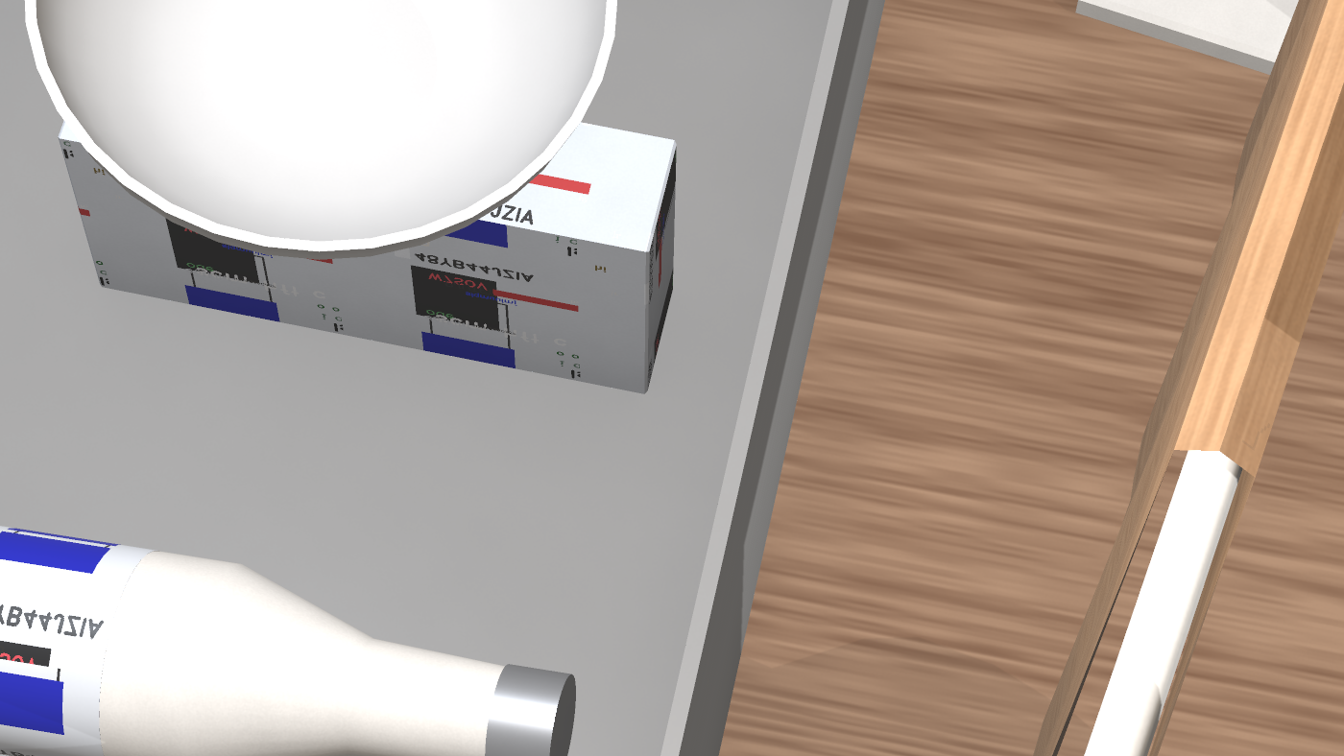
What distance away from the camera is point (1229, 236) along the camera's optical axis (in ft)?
2.281

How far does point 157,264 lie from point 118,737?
19.2 centimetres

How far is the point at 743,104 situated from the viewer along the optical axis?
1.049 metres

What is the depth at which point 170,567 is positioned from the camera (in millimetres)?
867

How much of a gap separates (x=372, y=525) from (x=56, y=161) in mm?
162

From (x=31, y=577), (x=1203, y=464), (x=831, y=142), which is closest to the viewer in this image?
(x=1203, y=464)

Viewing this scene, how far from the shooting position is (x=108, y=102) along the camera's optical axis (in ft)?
3.017

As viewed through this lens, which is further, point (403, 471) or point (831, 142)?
point (403, 471)

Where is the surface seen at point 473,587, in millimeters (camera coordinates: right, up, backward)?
(-59, -62, -981)

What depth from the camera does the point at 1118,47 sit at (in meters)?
1.061

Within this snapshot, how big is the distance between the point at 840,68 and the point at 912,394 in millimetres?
149

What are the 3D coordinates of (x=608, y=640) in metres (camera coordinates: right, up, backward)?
(-0.019, -0.077, -0.974)

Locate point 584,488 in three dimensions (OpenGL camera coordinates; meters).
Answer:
(-0.026, -0.033, -0.994)

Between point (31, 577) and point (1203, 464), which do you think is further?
point (31, 577)

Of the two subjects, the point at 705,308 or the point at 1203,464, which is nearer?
the point at 1203,464

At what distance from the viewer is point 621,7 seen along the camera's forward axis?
106.4 cm

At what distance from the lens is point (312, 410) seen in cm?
100.5

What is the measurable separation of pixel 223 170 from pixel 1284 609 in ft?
1.107

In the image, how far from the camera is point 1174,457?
1.001 meters

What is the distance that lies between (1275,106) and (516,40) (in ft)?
1.096

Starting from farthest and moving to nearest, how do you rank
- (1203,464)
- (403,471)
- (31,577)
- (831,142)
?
(403,471) → (831,142) → (31,577) → (1203,464)

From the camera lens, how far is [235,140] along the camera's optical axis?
3.065 feet

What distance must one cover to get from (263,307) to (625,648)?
154 mm
